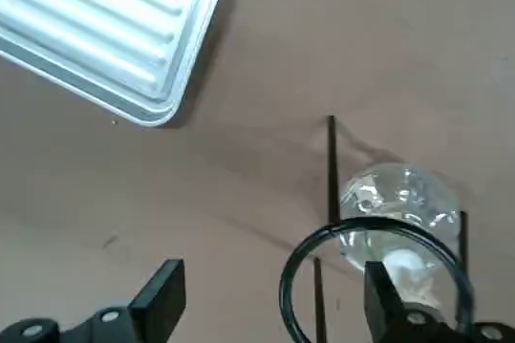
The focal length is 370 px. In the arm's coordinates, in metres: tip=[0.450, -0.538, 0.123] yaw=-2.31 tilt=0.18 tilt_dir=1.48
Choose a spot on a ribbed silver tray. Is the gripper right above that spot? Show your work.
Ribbed silver tray: at (101, 2)
Where the gripper would land: (312, 179)
Offset right in the image ≈ -0.156 m
Offset up in the image ≈ 0.130 m
Image right, in the arm's axes = (cos(yaw), sin(yaw)) = (cos(-2.31), sin(-2.31)) = (-0.674, -0.739)
Image up, in the arm's axes = (-sin(yaw), cos(yaw)) = (0.739, -0.674)
Move = offset right * image right + offset up * image up = -0.156 * (-0.674, -0.739) + 0.130 * (0.739, -0.674) = (0.201, 0.028) m
Goal = tip + move = (0.450, -0.538) + (0.201, 0.028) = (0.651, -0.510) m
Distance to move = sqrt(0.201^2 + 0.028^2) = 0.203 m
Lined up (within 0.02 m)? 0.203 >= 0.02, so no
